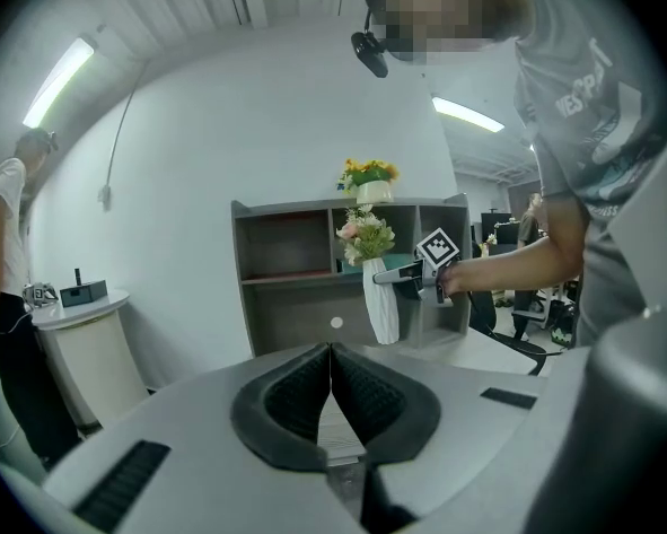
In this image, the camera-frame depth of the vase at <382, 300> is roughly 0.377 metres.
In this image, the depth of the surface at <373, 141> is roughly 0.648 metres.
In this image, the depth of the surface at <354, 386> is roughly 0.083 metres.
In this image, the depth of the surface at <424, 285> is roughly 0.311 metres.
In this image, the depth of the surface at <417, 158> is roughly 0.674 metres.
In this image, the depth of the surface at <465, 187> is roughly 2.322 metres.
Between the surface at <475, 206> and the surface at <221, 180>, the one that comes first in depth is the surface at <221, 180>.
